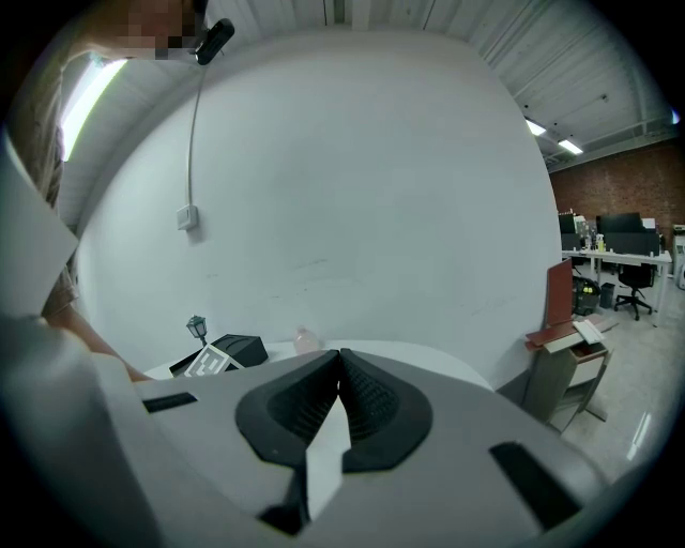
Let me know whether pixel 241,230 is farther from the camera than 990 mm. (Y/N)
N
Let me know whether pixel 207,272 is farther from the camera than 300 mm. (Y/N)
Y
Let me know whether pixel 400,210 is farther from the camera than 1100 mm. (Y/N)
N
Let me know whether pixel 204,303 is farther from the camera than 400 mm. (Y/N)
Y
Let me know whether pixel 213,369 is farther from the camera than 120 mm. (Y/N)
Y
Let me know whether pixel 468,325 is farther from the camera than 1000 mm. (Y/N)
N
How far apart are pixel 241,230 and pixel 413,387 in real space, point to point in millimetres? Digits only.
653
